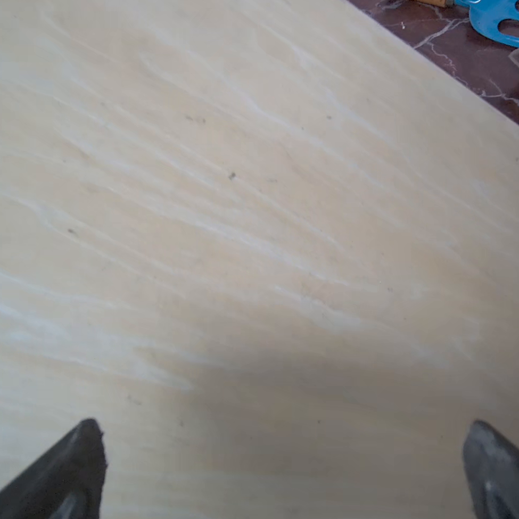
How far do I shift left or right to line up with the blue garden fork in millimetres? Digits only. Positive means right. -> 216
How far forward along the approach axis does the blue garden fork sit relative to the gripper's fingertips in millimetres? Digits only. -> 369
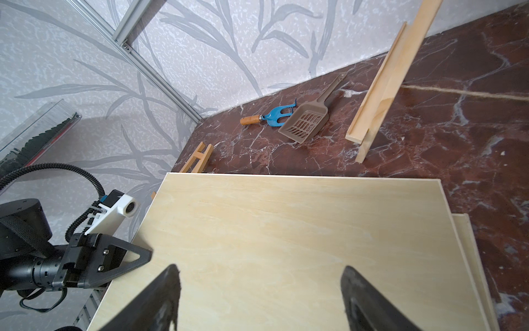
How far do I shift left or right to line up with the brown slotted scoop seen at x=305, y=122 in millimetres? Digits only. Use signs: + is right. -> 109
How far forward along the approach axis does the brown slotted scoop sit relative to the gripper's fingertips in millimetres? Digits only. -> 376
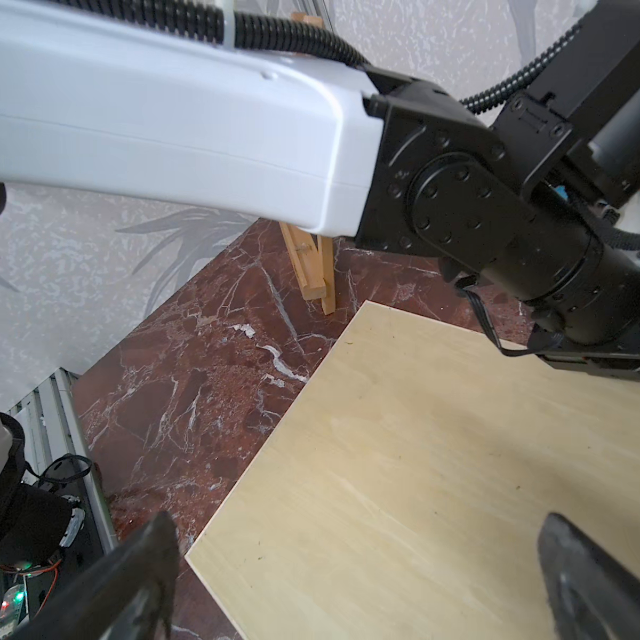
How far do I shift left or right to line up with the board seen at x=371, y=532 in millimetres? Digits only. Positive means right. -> 12
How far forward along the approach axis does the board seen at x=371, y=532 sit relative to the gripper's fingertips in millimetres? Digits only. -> 117
